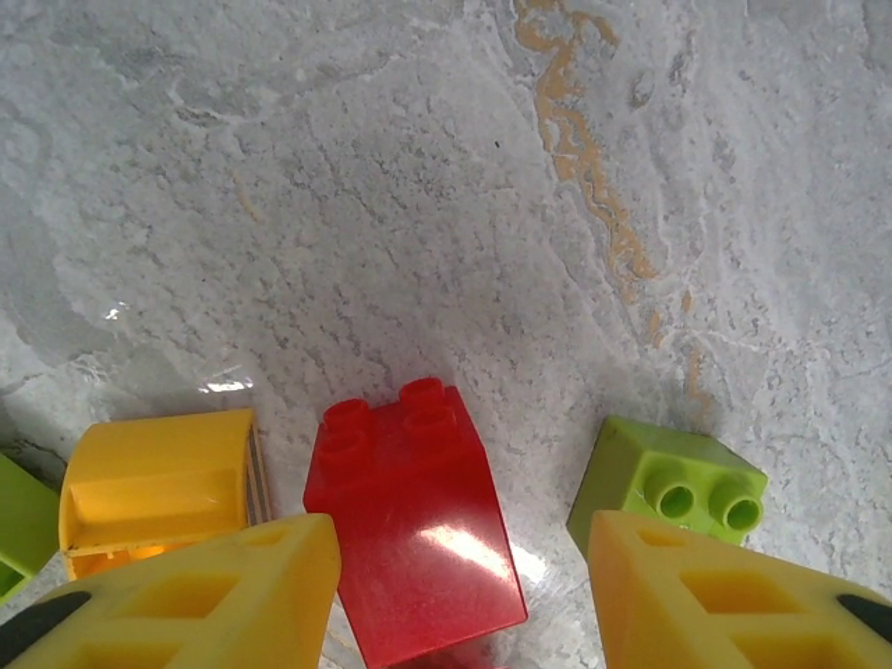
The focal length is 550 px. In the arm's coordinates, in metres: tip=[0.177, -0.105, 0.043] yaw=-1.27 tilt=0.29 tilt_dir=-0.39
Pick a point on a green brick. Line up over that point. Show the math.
Green brick: at (671, 480)
Spot straight below the gripper: (458, 534)
Offset right in the picture ≈ 0.046 m
Offset up in the picture ≈ 0.002 m
Picture right, in the arm's axes = (cos(yaw), sin(yaw)) = (cos(-1.27), sin(-1.27)) = (0.296, -0.955)
Picture up, in the arm's axes = (-sin(yaw), cos(yaw)) = (0.955, 0.296)
Move = offset right × picture right + offset up × picture up = 0.046 × (0.296, -0.955) + 0.002 × (0.955, 0.296) = (0.016, -0.043) m
New position = tip + move = (0.177, -0.105) + (0.016, -0.043) = (0.193, -0.148) m
Length of the move = √(0.016² + (-0.043)²) = 0.046 m
Lined up before moving (within 0.02 m)? 0.046 ≥ 0.02, so no
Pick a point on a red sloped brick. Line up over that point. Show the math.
Red sloped brick: at (411, 514)
Spot straight below the gripper: (458, 534)
Offset right in the picture ≈ -0.008 m
Offset up in the picture ≈ 0.005 m
Picture right, in the arm's axes = (cos(yaw), sin(yaw)) = (cos(-1.27), sin(-1.27)) = (0.296, -0.955)
Picture up, in the arm's axes = (-sin(yaw), cos(yaw)) = (0.955, 0.296)
Move = offset right × picture right + offset up × picture up = -0.008 × (0.296, -0.955) + 0.005 × (0.955, 0.296) = (0.002, 0.009) m
New position = tip + move = (0.177, -0.105) + (0.002, 0.009) = (0.179, -0.096) m
Length of the move = √(0.002² + 0.009²) = 0.009 m
Lined up before moving (within 0.02 m)? 0.009 < 0.02, so yes
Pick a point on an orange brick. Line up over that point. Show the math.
Orange brick: at (154, 488)
Spot straight below the gripper: (458, 534)
Offset right in the picture ≈ -0.054 m
Offset up in the picture ≈ 0.006 m
Picture right, in the arm's axes = (cos(yaw), sin(yaw)) = (cos(-1.27), sin(-1.27)) = (0.296, -0.955)
Picture up, in the arm's axes = (-sin(yaw), cos(yaw)) = (0.955, 0.296)
Move = offset right × picture right + offset up × picture up = -0.054 × (0.296, -0.955) + 0.006 × (0.955, 0.296) = (-0.010, 0.053) m
New position = tip + move = (0.177, -0.105) + (-0.010, 0.053) = (0.167, -0.052) m
Length of the move = √((-0.010)² + 0.053²) = 0.054 m
Lined up before moving (within 0.02 m)? 0.054 ≥ 0.02, so no
